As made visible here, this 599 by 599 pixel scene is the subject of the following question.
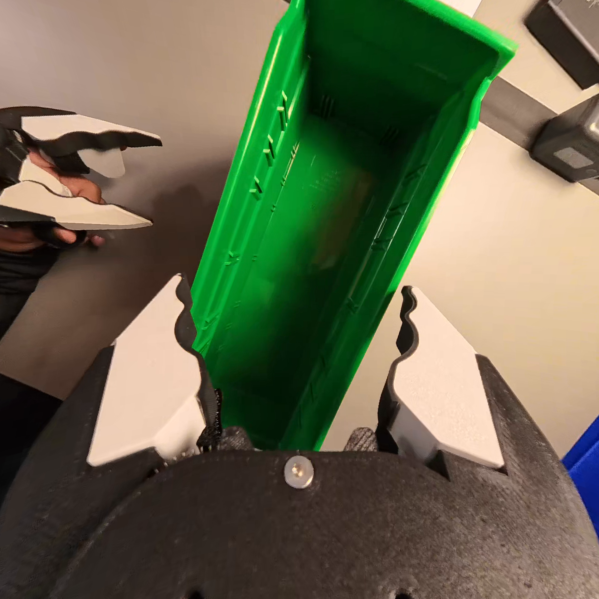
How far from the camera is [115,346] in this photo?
3.27 inches

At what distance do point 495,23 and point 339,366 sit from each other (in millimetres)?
405

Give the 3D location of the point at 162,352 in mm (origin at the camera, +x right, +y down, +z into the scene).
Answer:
(-45, 17, 82)

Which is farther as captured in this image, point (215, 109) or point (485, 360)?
point (215, 109)

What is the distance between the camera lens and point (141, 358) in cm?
7.9

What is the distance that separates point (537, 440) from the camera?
0.061 metres

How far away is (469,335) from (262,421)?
0.290 meters

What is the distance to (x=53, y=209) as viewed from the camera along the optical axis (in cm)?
19.6

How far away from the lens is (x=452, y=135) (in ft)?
0.436

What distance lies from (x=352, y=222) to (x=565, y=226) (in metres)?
0.298

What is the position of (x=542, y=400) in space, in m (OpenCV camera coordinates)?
(0.345, 0.143, 0.356)

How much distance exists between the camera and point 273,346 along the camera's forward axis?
9.52 inches

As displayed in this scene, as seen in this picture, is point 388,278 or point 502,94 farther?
point 502,94

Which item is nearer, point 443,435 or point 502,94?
point 443,435

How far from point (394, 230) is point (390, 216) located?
0.79 inches

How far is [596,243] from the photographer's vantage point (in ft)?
1.034

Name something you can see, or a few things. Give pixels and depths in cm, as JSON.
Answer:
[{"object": "topmost bin", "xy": [340, 210], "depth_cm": 21.7}]

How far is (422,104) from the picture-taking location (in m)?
0.161
